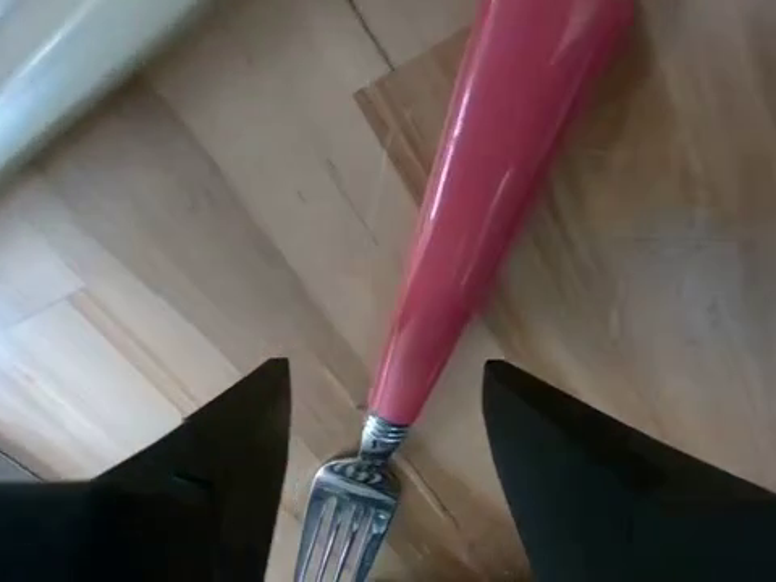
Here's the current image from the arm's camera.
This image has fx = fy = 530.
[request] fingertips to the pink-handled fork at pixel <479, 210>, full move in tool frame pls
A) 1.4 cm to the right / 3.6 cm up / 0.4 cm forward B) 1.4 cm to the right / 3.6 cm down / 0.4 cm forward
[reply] A
